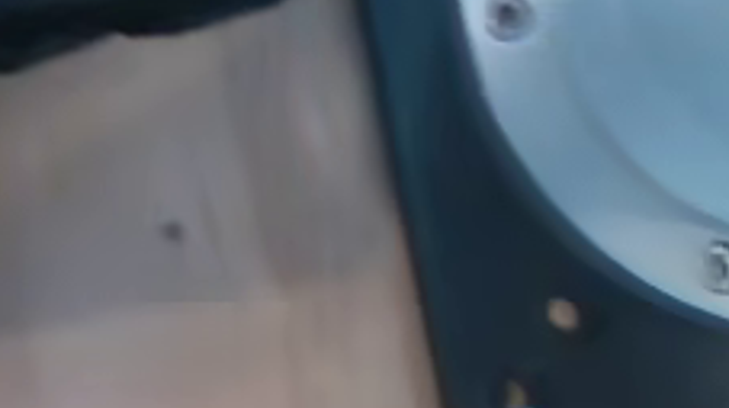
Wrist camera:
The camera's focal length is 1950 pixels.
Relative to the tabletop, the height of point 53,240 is 0.0 inches.
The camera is 12.5 inches above the tabletop.
